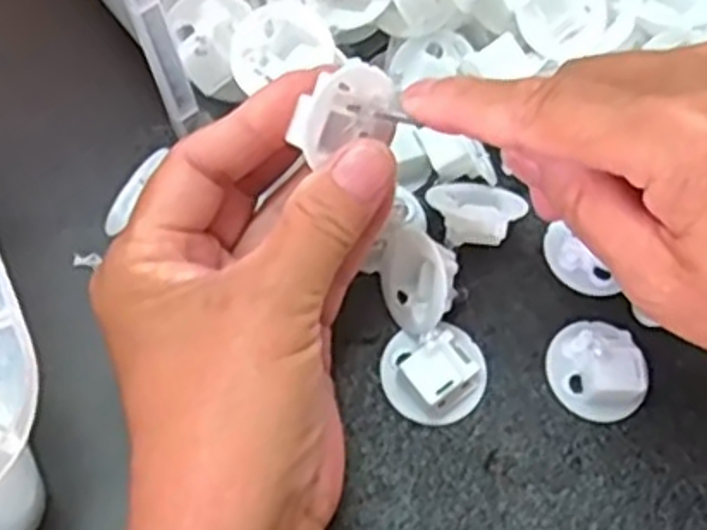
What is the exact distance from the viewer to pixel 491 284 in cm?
31.9

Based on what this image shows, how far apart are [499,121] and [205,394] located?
10.0cm

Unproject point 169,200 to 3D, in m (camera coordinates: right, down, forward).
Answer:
(-0.051, -0.018, 0.265)

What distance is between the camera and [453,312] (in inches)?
12.29

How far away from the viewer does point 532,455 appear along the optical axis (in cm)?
29.7

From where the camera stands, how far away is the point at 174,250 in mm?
263

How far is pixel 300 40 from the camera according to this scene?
0.31m

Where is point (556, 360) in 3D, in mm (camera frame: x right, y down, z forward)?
(65, 31, 307)

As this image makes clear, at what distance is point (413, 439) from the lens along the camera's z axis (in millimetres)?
297

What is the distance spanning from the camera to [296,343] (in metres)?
0.24

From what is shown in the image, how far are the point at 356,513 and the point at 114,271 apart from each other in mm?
101

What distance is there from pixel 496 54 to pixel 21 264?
17.8cm

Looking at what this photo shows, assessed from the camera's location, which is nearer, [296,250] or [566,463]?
[296,250]

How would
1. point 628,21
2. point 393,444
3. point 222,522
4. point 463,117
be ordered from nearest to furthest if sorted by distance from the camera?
point 222,522 < point 463,117 < point 393,444 < point 628,21

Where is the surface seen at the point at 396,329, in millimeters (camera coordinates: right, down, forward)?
(14, 21, 311)

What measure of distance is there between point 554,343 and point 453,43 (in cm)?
10.9

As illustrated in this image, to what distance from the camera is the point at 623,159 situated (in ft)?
0.73

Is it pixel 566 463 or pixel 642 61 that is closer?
pixel 642 61

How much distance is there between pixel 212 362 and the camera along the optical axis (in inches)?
9.35

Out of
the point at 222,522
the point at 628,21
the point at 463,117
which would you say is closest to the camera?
the point at 222,522

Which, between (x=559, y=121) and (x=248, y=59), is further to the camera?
(x=248, y=59)

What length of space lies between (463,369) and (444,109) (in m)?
0.09

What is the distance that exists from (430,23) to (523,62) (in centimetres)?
3.6
